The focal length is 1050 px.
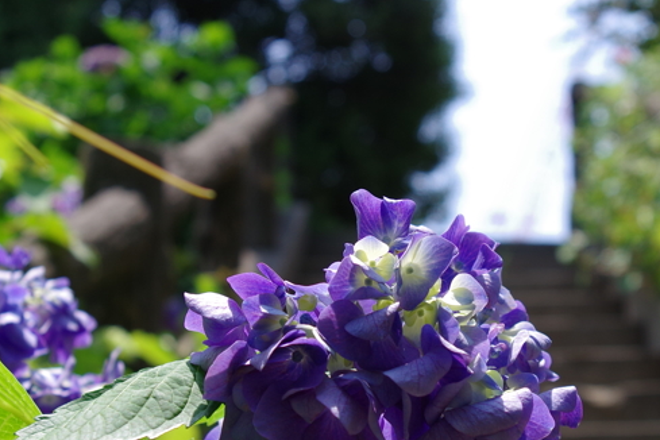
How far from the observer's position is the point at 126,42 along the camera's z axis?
12.4 ft

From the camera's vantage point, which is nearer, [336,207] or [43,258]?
[43,258]

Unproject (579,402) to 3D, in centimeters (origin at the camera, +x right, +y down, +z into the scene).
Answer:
(11, 8, 46)

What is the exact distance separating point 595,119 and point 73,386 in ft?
16.0

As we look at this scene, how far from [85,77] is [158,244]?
76.8 inches

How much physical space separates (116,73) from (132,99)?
0.41 feet

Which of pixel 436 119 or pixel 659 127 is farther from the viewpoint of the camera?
pixel 436 119

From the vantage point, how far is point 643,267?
394 centimetres

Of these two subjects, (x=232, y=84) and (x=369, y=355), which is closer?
(x=369, y=355)

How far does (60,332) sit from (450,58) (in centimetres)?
896

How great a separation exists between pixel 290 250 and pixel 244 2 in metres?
4.82

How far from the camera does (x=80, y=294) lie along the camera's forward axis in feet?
4.93

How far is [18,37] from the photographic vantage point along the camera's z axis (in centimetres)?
753

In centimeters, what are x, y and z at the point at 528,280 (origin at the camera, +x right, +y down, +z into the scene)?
(97, 29, 508)

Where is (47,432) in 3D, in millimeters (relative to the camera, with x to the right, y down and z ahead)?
(-105, 80, 394)

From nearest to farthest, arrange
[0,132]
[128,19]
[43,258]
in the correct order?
[43,258] < [0,132] < [128,19]

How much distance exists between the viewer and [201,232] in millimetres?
3195

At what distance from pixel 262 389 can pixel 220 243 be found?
2.85 meters

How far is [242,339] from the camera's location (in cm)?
41

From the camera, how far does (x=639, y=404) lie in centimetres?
339

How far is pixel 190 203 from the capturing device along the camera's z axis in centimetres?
252

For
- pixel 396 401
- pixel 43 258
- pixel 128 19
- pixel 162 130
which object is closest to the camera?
pixel 396 401

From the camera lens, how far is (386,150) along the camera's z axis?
9.15 m
